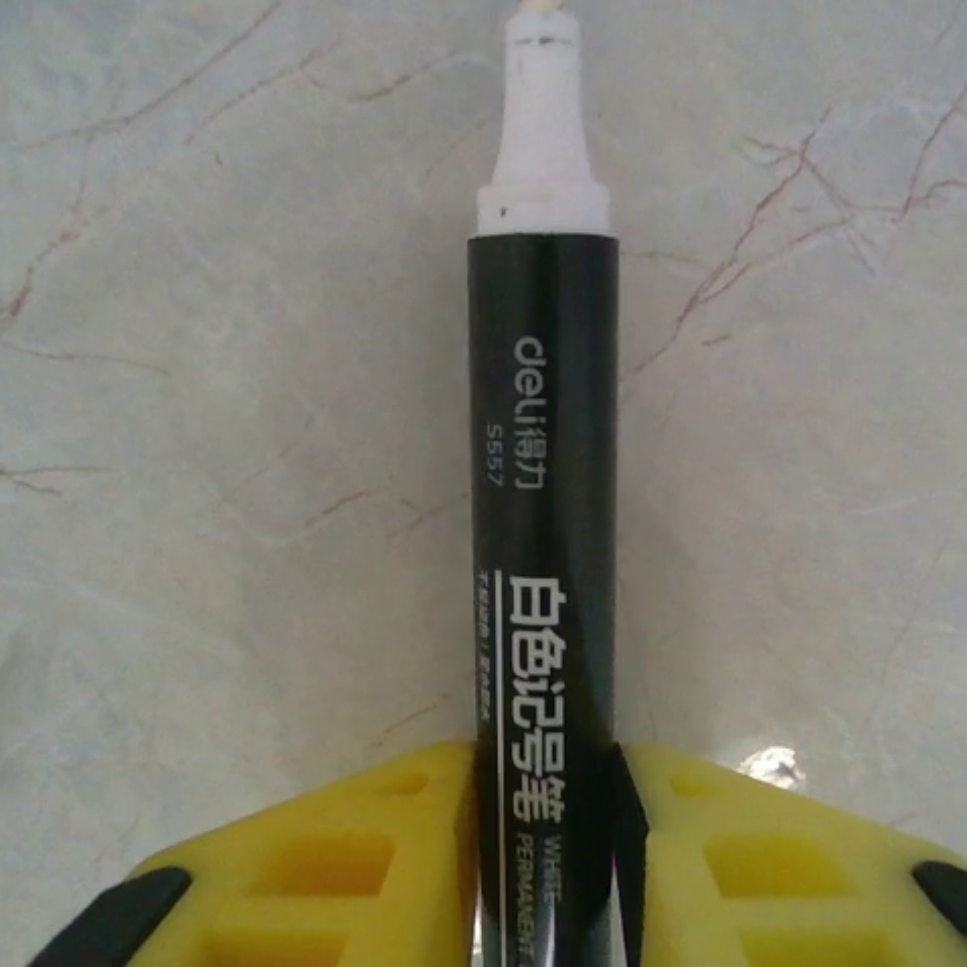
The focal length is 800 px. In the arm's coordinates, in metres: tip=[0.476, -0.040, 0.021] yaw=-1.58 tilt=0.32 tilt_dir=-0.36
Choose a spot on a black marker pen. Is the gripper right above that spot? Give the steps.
Black marker pen: at (547, 502)
Where the gripper would land: (549, 783)
Gap right in the picture: about -0.001 m
Gap up in the picture: about 0.037 m
Picture right, in the arm's axes = (cos(yaw), sin(yaw)) = (cos(-1.58), sin(-1.58)) = (-0.009, -1.000)
Picture up, in the arm's axes = (-sin(yaw), cos(yaw)) = (1.000, -0.009)
Move = gap right * picture right + gap up * picture up = -0.001 * (-0.009, -1.000) + 0.037 * (1.000, -0.009) = (0.037, 0.001) m
New position = tip + move = (0.476, -0.040) + (0.037, 0.001) = (0.513, -0.039) m
Distance to move = sqrt(0.037^2 + 0.001^2) = 0.037 m
Lined up (within 0.02 m)? 0.037 >= 0.02, so no
